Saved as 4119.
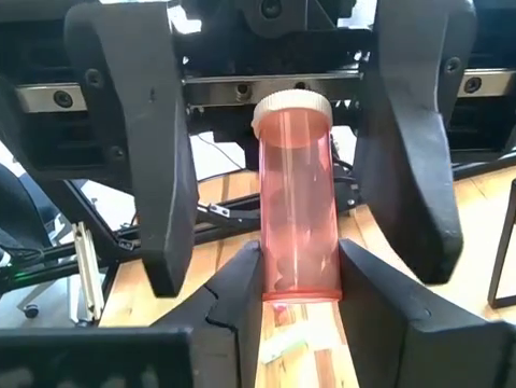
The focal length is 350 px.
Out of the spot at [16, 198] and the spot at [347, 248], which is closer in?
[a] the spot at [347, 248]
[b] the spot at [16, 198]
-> a
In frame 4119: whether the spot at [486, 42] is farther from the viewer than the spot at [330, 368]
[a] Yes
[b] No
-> b
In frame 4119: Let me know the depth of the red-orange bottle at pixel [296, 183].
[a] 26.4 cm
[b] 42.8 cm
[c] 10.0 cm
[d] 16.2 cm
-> c
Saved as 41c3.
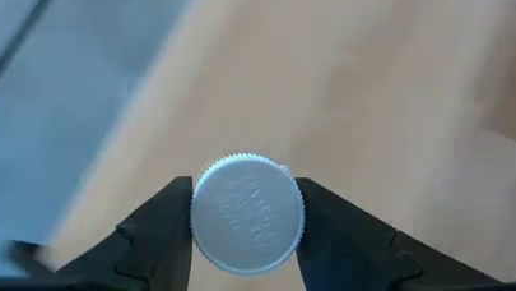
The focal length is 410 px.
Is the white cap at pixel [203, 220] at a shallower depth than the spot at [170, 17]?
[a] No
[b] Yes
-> b
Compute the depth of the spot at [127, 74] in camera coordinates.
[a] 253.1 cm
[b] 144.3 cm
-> b
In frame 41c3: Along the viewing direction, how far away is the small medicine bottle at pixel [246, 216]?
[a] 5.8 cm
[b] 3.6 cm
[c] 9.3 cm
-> c
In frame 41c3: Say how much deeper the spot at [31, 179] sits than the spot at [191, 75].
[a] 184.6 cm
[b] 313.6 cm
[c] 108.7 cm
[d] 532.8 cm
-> c
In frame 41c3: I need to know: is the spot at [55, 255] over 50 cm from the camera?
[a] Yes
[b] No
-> b
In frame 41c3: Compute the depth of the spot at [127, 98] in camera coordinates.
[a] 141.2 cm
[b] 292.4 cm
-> a
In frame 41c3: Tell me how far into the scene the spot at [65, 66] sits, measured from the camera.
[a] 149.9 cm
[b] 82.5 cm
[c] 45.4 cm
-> a
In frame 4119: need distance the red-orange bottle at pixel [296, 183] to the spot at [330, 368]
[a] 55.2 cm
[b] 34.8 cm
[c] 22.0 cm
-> b
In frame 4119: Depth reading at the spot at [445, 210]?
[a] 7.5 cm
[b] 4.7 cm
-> a
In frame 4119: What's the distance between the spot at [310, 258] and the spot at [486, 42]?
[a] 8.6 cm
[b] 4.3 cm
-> a
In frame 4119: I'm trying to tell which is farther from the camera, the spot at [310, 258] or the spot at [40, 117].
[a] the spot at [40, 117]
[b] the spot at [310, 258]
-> a
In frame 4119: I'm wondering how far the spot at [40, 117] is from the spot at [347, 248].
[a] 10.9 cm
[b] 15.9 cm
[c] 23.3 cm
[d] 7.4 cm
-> a
